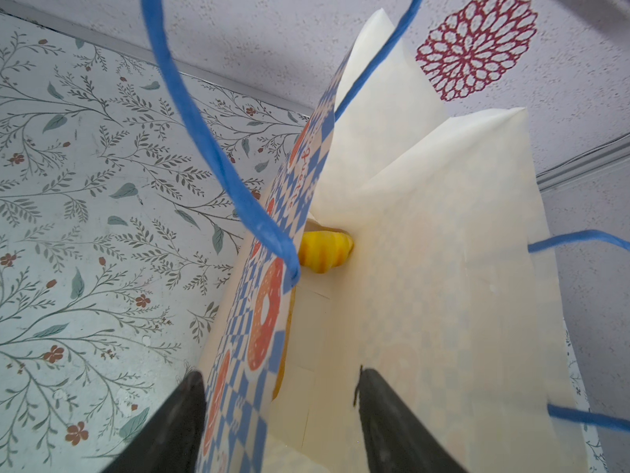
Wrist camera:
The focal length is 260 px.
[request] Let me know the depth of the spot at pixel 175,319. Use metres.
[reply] Estimated at 0.301 m.
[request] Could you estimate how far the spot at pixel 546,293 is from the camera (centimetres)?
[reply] It's about 15.3 cm away.
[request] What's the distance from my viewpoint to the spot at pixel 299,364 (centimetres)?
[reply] 35.4 cm.
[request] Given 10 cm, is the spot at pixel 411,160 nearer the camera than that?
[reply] no
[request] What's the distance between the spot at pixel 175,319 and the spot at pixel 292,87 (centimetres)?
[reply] The distance is about 41.8 cm.
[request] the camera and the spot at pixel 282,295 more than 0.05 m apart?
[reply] yes
